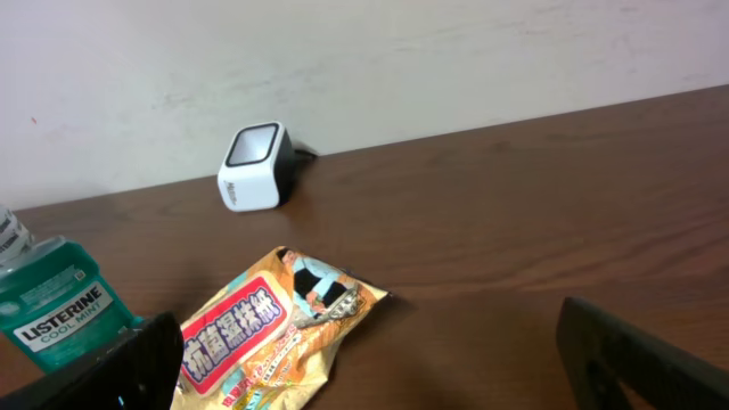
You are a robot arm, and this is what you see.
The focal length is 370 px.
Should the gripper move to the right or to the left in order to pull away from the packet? right
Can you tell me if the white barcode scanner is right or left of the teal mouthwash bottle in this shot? right
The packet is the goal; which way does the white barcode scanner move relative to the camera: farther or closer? closer
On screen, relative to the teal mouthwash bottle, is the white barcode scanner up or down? up
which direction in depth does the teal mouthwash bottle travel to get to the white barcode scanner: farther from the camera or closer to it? farther
